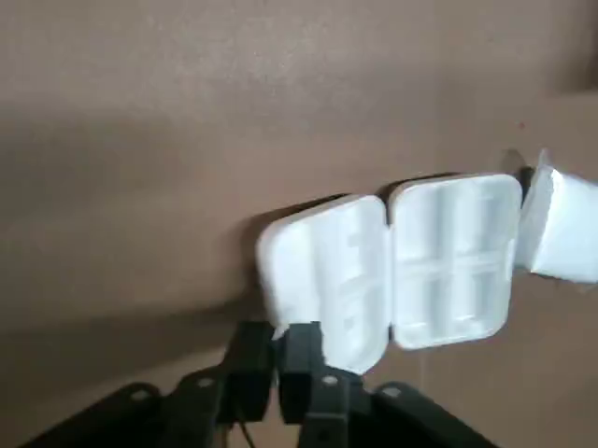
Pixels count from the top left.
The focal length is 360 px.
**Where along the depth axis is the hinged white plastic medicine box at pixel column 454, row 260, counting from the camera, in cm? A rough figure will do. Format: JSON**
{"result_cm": 22}

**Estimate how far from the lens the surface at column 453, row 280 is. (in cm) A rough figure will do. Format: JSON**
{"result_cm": 23}

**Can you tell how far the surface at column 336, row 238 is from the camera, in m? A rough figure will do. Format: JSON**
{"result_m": 0.19}

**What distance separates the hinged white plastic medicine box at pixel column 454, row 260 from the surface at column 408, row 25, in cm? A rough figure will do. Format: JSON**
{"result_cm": 14}

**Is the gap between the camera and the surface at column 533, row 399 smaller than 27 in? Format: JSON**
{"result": true}

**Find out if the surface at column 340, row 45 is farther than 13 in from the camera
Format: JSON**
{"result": false}

